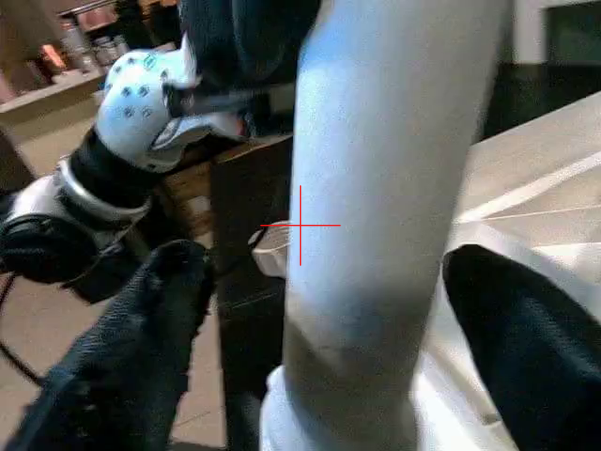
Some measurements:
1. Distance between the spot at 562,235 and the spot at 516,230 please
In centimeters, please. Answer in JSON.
{"result_cm": 3.3}
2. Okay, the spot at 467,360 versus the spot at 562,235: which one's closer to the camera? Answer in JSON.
{"result": "spot at 467,360"}
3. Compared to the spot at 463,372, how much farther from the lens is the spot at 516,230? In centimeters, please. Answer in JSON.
{"result_cm": 10.8}
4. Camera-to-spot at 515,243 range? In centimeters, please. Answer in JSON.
{"result_cm": 31.4}
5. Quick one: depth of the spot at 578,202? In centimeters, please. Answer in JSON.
{"result_cm": 34.4}
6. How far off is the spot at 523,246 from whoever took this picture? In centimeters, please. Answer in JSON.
{"result_cm": 31.1}
